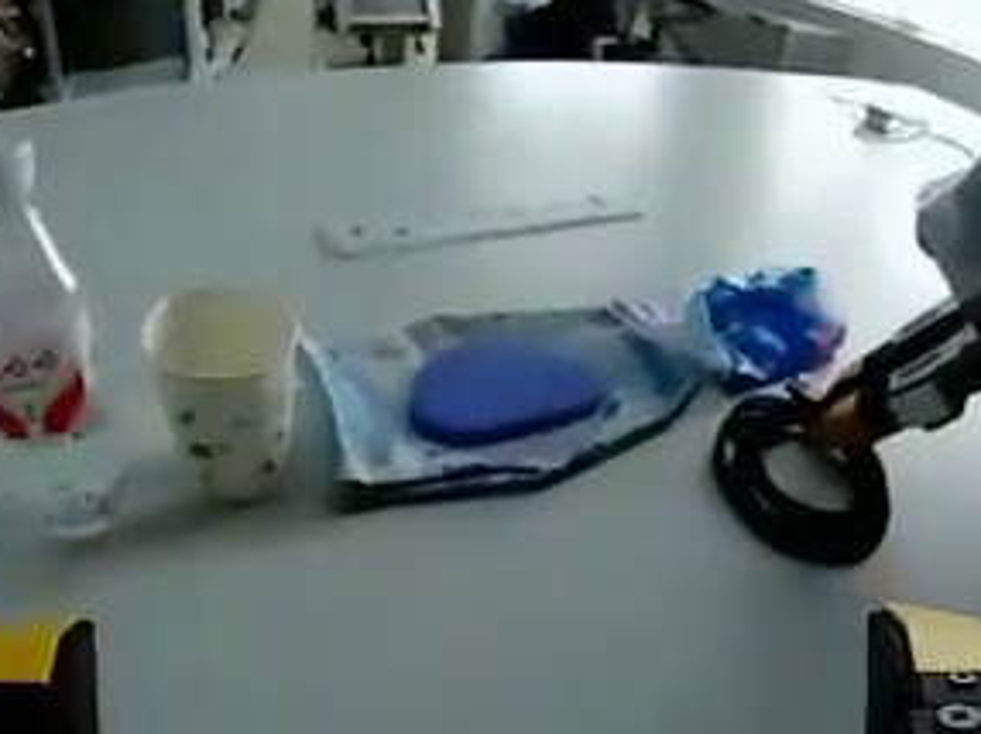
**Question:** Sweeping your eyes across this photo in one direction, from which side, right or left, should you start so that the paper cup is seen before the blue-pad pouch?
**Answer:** left

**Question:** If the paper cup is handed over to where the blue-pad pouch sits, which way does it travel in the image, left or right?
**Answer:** right

